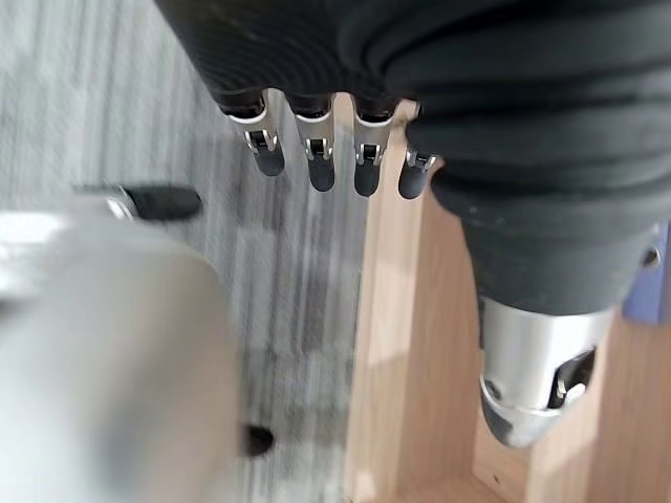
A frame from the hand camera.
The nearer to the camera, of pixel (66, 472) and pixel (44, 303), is pixel (66, 472).
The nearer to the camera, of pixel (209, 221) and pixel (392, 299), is pixel (209, 221).
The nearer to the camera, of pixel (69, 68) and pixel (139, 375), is pixel (139, 375).
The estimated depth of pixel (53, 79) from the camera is 20.2 inches.
